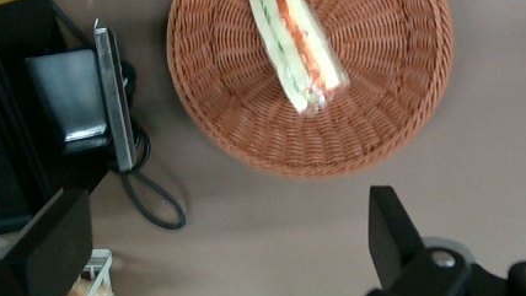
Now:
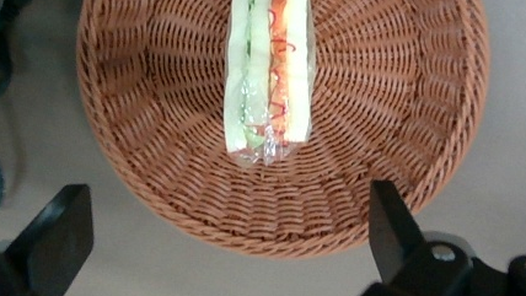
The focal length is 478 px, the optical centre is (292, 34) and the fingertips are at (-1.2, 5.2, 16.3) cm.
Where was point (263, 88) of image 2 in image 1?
[300, 65]
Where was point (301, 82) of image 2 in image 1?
[321, 51]
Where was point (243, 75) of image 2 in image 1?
[285, 64]
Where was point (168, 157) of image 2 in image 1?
[272, 137]
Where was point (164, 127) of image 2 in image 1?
[258, 120]
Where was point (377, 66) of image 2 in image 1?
[370, 13]
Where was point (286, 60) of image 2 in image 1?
[306, 42]
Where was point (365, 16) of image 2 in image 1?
out of view
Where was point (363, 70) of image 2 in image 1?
[362, 20]
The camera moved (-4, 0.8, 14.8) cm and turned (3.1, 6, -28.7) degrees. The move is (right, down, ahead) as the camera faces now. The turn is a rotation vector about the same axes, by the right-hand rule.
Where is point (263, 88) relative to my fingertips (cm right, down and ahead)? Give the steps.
In image 1: (300, 65)
Lens distortion: small
Without the rotation = (300, 65) rotated by (-3.1, -6, 28.7) degrees = (229, 78)
Shift in x = 229 - 263 = -34 px
Pixels from centre = 229 - 292 = -63 px
Depth = (focal length * move right - pixels from centre * move ahead) / shift = (478 * (-4) - (-63) * 14.8) / (-34) = (-1912 - (-932.4)) / (-34) = -979.6 / (-34) = 28.8 cm
Right of the camera = (x - centre x) * depth / focal length = (263 - 292) * 28.8 / 478 = -1.7 cm
Down from the camera = (y - centre y) * depth / focal length = (88 - 34) * 28.8 / 478 = 3.3 cm
From the fingertips = (right, down, depth) - fingertips = (-1.7, 3.3, 28.8) - (-1.2, 5.2, 16.3) = (-0.5, -1.9, 12.5) cm
Would the fingertips close on that exact spot? no
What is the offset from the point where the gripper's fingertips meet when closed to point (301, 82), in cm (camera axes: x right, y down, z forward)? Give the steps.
In image 1: (321, 51)
Lens distortion: small
Without the rotation = (321, 51) rotated by (-3.1, -6, 28.7) degrees = (255, 76)
Shift in x = 255 - 301 = -46 px
Pixels from centre = 255 - 292 = -37 px
Depth = (focal length * move right - pixels from centre * move ahead) / shift = (478 * (-4) - (-37) * 14.8) / (-46) = (-1912 - (-547.6)) / (-46) = -1364.4 / (-46) = 29.7 cm
Right of the camera = (x - centre x) * depth / focal length = (301 - 292) * 29.7 / 478 = 0.6 cm
Down from the camera = (y - centre y) * depth / focal length = (82 - 34) * 29.7 / 478 = 3.0 cm
From the fingertips = (right, down, depth) - fingertips = (0.6, 3.0, 29.7) - (-1.2, 5.2, 16.3) = (1.8, -2.2, 13.4) cm
Would the fingertips close on that exact spot? no
